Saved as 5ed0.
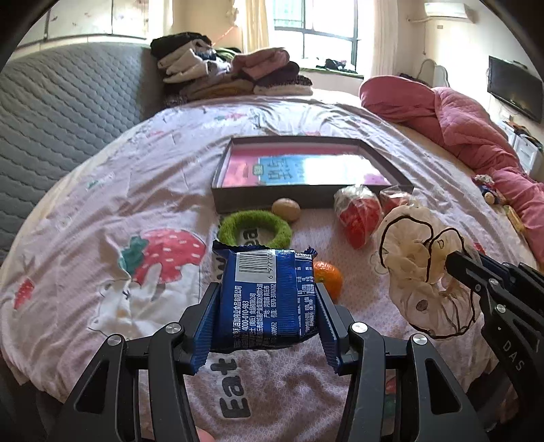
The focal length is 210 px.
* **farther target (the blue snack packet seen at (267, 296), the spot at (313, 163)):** the spot at (313, 163)
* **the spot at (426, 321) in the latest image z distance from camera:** 4.1 inches
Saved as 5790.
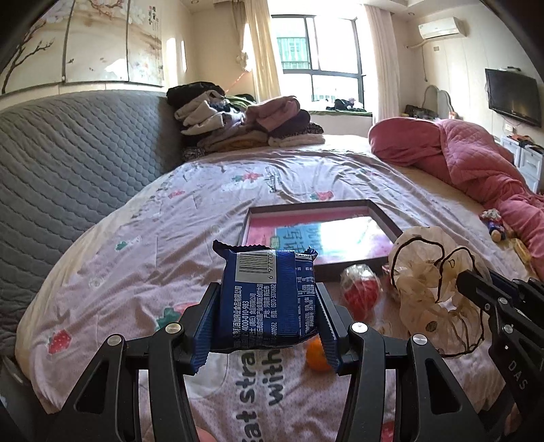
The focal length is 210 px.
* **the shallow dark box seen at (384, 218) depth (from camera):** 15.9 inches
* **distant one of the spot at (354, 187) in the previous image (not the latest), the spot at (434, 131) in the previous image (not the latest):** the spot at (434, 131) in the previous image (not the latest)
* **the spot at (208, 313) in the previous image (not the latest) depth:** 3.4 inches
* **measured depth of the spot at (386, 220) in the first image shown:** 5.3 inches
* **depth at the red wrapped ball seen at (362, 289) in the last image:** 8.8 inches
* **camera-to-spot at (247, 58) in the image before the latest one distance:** 37.7 inches
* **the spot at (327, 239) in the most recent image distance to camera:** 15.4 inches
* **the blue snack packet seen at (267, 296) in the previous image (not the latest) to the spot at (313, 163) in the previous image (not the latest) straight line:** 12.9 inches
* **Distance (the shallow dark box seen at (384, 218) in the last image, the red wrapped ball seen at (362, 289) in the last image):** 9.8 inches
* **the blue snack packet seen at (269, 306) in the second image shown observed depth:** 3.9 inches
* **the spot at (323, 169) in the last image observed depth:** 29.7 inches
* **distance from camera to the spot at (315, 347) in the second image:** 7.8 inches
